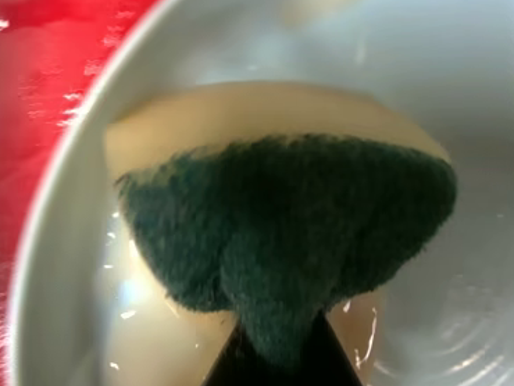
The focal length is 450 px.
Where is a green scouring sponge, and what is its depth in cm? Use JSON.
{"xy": [286, 185], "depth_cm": 7.2}
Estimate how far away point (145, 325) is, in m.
0.092
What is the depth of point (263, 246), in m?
0.072
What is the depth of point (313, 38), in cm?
8.6
